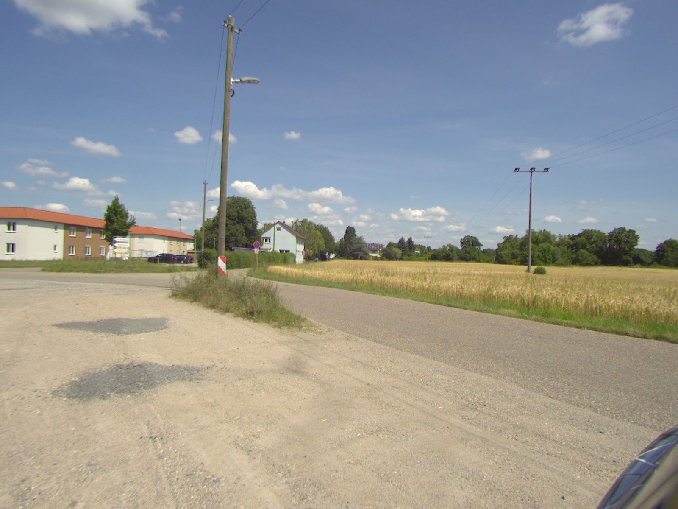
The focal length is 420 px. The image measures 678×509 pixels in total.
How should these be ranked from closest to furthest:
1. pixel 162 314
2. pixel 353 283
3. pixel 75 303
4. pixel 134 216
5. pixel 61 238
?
pixel 162 314 → pixel 75 303 → pixel 353 283 → pixel 134 216 → pixel 61 238

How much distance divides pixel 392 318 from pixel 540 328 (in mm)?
2839

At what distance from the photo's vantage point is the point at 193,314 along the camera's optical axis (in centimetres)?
942

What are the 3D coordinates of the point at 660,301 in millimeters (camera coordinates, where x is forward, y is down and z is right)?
(9756, 990, 7037)

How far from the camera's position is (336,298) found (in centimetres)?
1264

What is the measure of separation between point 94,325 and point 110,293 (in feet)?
23.2

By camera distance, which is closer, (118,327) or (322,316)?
(118,327)

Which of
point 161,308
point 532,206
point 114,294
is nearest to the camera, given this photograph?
point 161,308

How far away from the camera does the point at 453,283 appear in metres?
15.0

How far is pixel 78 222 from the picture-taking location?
64.5 metres

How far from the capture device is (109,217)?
36668mm

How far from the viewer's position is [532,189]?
5250 centimetres

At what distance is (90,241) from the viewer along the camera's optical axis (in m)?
67.1

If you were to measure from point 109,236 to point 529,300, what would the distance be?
115ft

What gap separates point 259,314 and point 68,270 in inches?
1104

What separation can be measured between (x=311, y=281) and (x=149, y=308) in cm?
1098

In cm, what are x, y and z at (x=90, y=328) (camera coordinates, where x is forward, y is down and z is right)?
(756, 132, -465)

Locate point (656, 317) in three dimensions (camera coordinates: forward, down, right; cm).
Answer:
(972, 131, 692)

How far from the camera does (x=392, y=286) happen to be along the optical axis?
17.4m

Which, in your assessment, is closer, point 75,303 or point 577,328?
point 577,328

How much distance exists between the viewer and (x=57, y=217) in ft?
199

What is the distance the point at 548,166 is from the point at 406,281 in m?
43.0

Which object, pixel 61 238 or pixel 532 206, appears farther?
pixel 61 238
